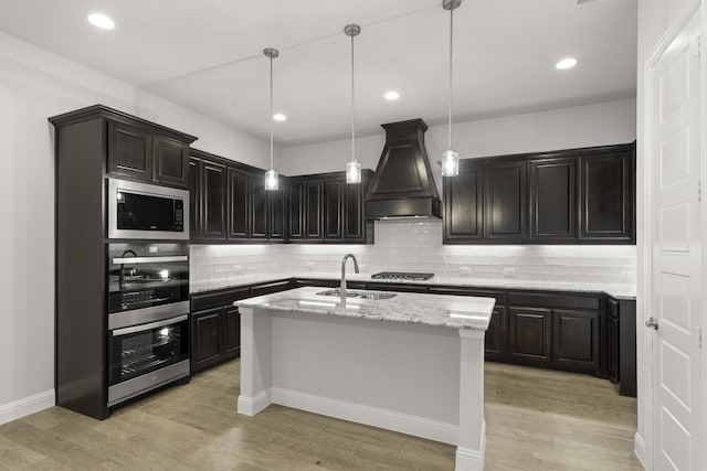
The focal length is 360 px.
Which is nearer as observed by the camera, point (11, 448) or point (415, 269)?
point (11, 448)

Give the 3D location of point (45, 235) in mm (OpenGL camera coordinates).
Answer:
(-2651, 0, -3105)

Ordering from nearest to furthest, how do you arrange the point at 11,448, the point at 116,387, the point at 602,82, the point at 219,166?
the point at 11,448, the point at 116,387, the point at 602,82, the point at 219,166

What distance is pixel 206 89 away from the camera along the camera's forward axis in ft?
12.9

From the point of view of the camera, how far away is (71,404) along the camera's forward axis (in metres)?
3.05

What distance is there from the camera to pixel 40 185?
307 cm

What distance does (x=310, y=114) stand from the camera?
15.4 ft

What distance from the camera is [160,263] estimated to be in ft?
10.9

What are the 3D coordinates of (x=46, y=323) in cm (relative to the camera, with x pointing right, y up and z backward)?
(-265, -76, -311)

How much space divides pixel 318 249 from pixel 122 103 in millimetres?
3318

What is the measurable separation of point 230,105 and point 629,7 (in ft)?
12.8

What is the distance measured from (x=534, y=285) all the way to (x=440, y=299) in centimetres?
190

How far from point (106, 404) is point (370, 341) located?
220 cm

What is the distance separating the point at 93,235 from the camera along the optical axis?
2.95 meters

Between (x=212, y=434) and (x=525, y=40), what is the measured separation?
13.0ft

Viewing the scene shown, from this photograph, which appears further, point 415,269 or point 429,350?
point 415,269

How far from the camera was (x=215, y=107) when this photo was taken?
4441mm

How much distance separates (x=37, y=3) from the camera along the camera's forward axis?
2510 mm

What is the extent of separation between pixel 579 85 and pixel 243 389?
4.46m

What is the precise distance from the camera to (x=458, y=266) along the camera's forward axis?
502 cm

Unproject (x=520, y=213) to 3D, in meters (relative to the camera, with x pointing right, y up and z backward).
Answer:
(2.05, 0.27, -4.41)

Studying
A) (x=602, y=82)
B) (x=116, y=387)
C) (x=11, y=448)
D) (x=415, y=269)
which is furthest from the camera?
(x=415, y=269)
